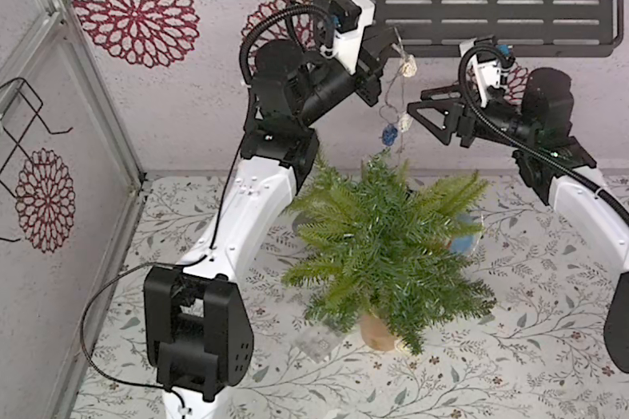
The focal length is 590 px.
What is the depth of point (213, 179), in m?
1.239
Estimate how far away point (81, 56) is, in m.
1.027
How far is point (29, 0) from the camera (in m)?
0.929
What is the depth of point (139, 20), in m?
1.012
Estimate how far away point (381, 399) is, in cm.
93.1
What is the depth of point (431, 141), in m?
1.237
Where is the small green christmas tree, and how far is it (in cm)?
(382, 257), 75.1 cm
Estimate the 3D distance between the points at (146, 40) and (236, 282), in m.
0.652
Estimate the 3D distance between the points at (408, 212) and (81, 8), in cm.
68.4
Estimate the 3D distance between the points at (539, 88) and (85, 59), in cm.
78.3
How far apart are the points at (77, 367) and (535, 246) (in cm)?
83.3
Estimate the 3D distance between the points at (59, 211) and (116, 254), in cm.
17.5
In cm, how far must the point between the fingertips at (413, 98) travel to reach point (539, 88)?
19.8
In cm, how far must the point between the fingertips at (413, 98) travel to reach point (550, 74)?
20.3
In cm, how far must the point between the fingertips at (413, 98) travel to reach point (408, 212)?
21.4
